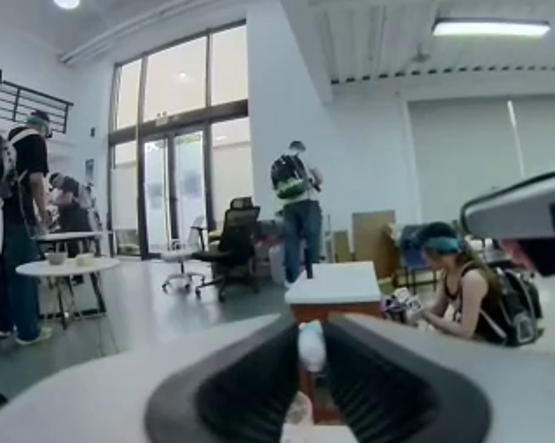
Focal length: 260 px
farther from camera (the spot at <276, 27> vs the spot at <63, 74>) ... the spot at <63, 74>
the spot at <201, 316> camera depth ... 219 centimetres
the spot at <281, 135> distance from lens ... 364 centimetres
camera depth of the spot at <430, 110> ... 318 centimetres
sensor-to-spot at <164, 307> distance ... 239 centimetres
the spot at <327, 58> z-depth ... 270 centimetres
